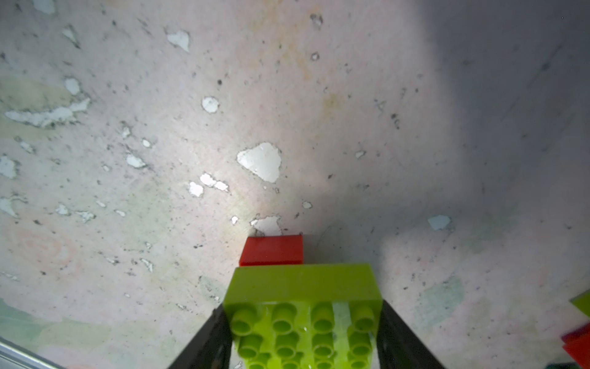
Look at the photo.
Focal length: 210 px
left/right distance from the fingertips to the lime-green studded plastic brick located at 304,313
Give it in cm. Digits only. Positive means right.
0.2
